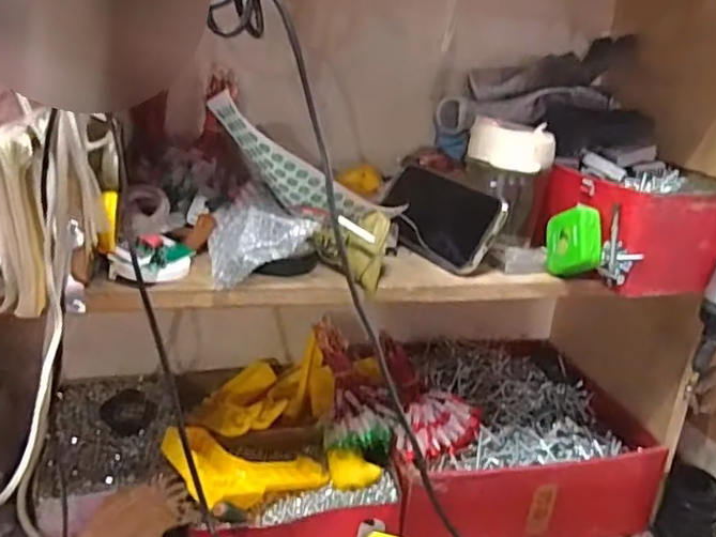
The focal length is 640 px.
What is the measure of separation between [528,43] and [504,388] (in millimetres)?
406

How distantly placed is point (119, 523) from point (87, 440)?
5.39 inches

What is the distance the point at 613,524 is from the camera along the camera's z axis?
70.3 centimetres

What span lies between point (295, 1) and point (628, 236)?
1.310ft

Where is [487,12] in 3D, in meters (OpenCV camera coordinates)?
(0.138, -0.273, 0.678)

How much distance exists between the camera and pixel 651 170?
644 millimetres

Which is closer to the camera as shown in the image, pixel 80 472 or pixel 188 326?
pixel 80 472

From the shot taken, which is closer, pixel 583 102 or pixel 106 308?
pixel 106 308

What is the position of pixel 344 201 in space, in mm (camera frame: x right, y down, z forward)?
(-12, -58, 553)

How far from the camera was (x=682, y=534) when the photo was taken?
2.250 ft

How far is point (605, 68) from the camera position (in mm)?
753

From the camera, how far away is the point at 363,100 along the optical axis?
0.72m

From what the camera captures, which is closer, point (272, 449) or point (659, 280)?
point (659, 280)

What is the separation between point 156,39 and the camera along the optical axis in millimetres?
642

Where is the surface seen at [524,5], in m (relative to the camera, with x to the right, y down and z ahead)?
(0.180, -0.284, 0.688)

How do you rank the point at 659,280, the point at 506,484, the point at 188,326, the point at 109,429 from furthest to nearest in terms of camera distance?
the point at 188,326
the point at 109,429
the point at 506,484
the point at 659,280

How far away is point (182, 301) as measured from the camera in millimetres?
490

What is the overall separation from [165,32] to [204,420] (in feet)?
1.38

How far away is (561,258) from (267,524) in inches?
14.25

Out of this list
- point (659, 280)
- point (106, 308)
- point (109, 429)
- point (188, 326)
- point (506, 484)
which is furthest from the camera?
point (188, 326)

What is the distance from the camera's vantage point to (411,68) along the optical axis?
71.5cm

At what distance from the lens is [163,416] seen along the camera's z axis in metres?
0.71

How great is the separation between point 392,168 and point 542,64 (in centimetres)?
20.0
